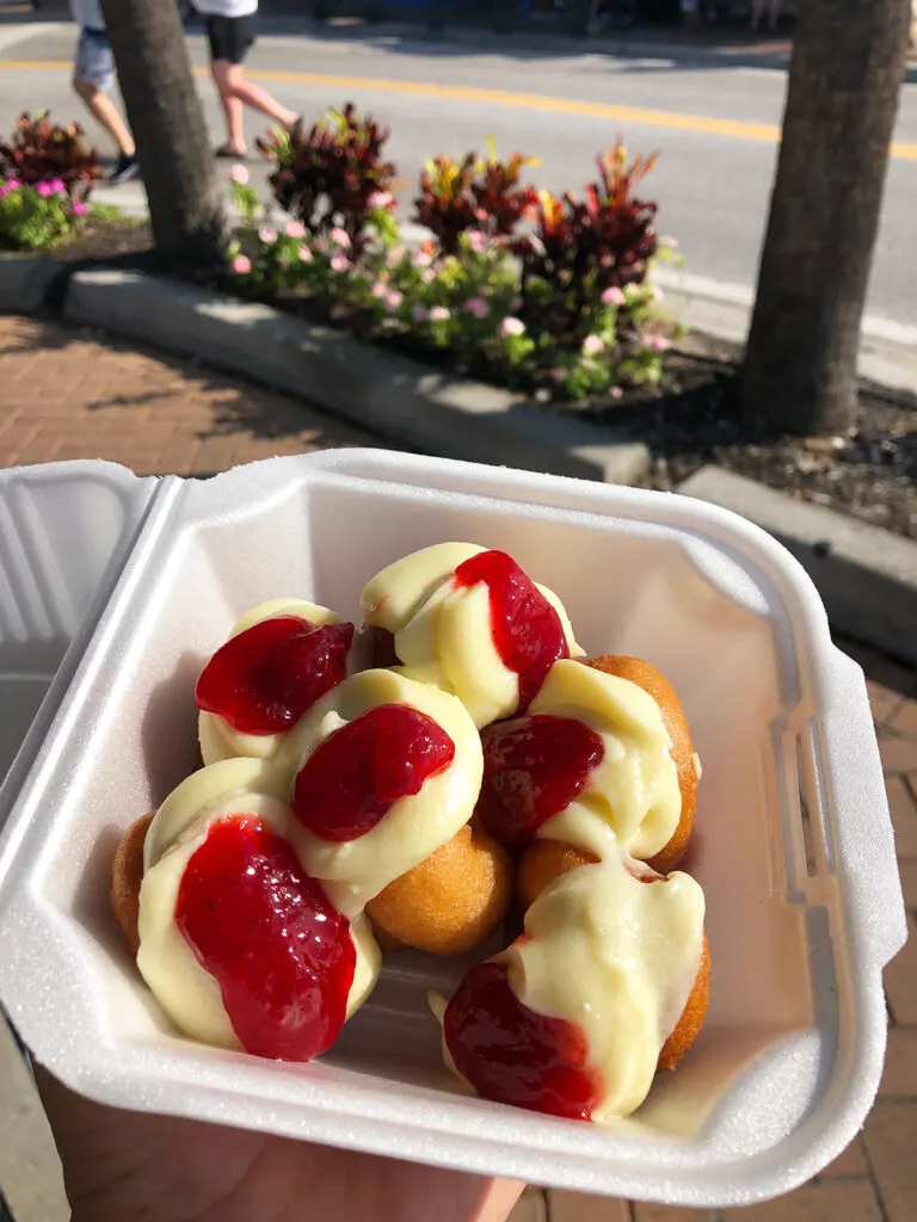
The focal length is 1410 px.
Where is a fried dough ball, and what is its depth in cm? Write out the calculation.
Position in the image: (570, 859)
Endpoints: (528, 847), (700, 1028)
Apparent span = sqrt((700 - 528)^2 + (1028 - 847)^2) = 250 px
Actual span: about 4.3 cm
Distance from the camera = focal length * actual span / apparent span = 1410 * 4.3 / 250 = 24.3 cm
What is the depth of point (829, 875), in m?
0.235
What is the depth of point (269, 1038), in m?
0.231
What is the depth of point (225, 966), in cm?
22.9
